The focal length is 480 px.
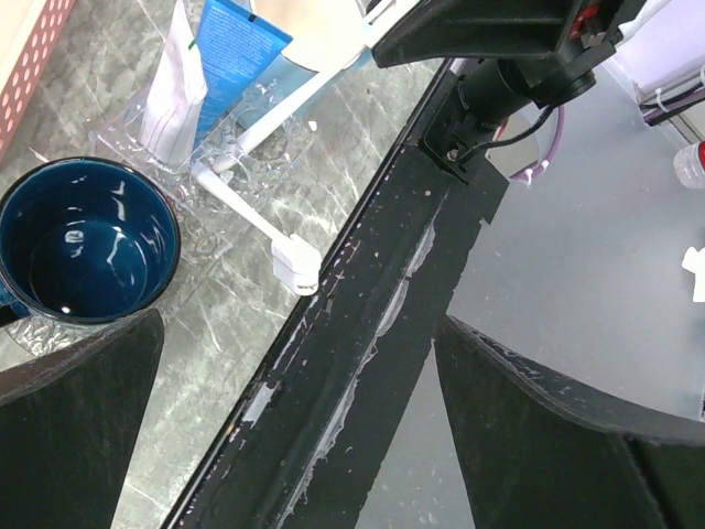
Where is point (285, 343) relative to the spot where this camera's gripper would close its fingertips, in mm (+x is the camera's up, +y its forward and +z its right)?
(-43, 218, -34)

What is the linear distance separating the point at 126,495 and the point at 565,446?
0.301 metres

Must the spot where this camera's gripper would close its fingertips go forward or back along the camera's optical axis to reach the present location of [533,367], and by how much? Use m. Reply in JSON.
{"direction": "back", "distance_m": 0.046}

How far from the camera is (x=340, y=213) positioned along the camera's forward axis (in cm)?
42.0

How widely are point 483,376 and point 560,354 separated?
450mm

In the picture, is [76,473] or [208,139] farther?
[208,139]

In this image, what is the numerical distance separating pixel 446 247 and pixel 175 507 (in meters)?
0.317

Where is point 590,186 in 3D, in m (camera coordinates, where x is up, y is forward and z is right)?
(0.096, 0.611, 0.294)

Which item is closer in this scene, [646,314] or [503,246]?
[503,246]

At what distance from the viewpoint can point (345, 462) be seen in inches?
14.24

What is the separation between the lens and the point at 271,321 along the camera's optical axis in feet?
1.194

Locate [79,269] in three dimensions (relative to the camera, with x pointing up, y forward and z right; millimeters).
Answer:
(-3, 294, -176)

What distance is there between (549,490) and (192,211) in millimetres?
323

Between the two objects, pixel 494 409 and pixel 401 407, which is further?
pixel 401 407

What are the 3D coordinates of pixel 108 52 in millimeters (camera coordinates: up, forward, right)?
(162, 349, -187)

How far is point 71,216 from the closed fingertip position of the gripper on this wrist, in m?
0.207

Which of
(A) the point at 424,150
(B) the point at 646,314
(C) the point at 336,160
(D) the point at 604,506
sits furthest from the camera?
(B) the point at 646,314

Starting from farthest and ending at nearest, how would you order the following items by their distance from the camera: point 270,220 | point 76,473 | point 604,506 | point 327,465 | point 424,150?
point 424,150
point 270,220
point 327,465
point 76,473
point 604,506

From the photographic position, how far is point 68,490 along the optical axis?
9.1 centimetres

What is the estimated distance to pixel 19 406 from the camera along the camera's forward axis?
7.5 cm

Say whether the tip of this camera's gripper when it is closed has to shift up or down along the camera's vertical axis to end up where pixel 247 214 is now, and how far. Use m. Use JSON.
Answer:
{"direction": "up", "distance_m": 0.047}

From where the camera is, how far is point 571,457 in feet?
0.239

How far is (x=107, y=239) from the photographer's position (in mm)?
296

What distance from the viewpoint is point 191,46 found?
0.663 ft

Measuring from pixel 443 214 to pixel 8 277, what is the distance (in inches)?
14.51

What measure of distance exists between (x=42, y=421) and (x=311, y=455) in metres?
0.294

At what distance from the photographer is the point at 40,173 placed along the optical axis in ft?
0.746
